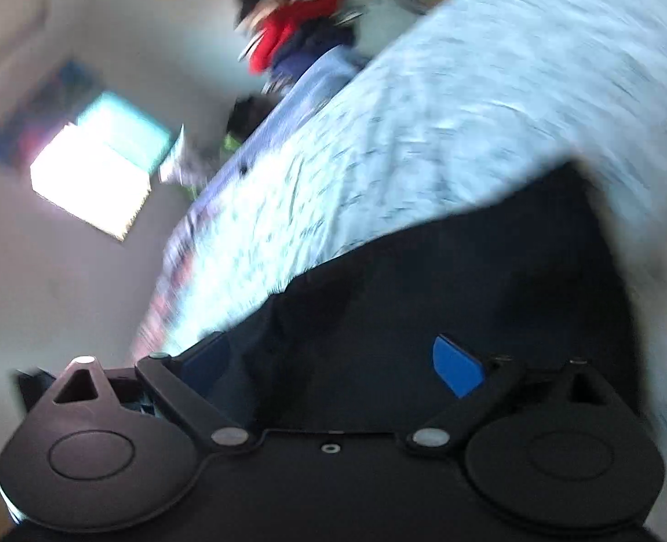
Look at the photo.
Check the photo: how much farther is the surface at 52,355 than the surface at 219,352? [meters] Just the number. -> 1.59
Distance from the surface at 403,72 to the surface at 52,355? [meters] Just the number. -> 2.57
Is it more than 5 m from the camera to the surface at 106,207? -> nope
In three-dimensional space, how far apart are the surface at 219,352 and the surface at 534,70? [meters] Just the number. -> 0.32
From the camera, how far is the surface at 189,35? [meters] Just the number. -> 2.24
